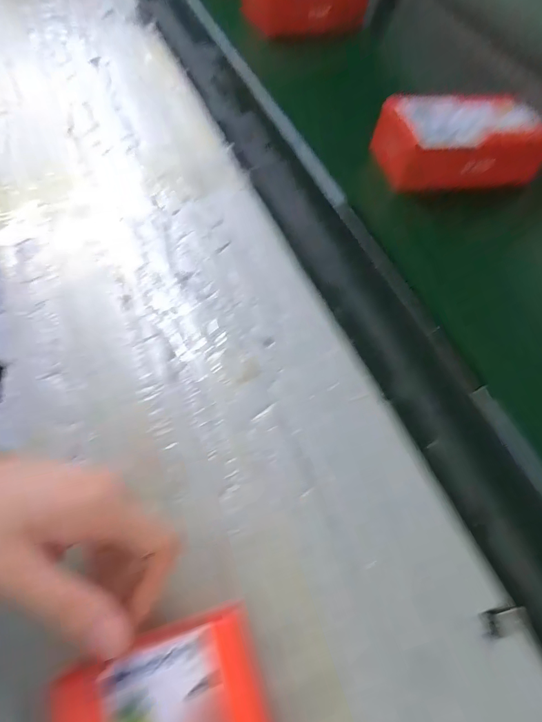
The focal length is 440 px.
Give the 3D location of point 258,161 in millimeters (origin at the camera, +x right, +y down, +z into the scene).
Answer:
(-14, -226, 497)

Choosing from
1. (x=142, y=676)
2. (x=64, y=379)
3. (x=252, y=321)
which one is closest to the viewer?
(x=142, y=676)

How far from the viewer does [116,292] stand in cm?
40.1

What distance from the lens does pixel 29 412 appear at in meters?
0.328

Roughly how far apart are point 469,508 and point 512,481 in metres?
0.037

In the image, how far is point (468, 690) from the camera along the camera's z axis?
25.6 centimetres

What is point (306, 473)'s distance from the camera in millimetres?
320

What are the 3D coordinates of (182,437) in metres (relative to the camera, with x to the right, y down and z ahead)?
(-0.067, 0.058, 0.328)

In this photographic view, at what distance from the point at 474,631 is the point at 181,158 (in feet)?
1.672

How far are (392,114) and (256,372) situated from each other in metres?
0.336

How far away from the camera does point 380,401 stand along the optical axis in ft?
1.173

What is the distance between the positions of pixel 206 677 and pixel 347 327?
0.279m

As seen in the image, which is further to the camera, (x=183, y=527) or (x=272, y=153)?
(x=272, y=153)

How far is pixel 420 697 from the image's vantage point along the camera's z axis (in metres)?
0.251

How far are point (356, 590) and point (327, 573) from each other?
0.067 ft

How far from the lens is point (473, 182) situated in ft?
1.710

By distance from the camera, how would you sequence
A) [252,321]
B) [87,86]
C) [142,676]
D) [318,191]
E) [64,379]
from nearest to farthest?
[142,676] < [64,379] < [252,321] < [318,191] < [87,86]

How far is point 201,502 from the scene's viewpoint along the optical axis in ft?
0.995

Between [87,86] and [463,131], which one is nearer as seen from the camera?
[463,131]

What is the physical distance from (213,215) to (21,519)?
0.340 m

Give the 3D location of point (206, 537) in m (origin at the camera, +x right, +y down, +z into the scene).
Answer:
(-0.043, 0.117, 0.287)

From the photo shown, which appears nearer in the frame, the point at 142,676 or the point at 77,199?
the point at 142,676

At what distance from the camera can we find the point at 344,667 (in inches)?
10.10
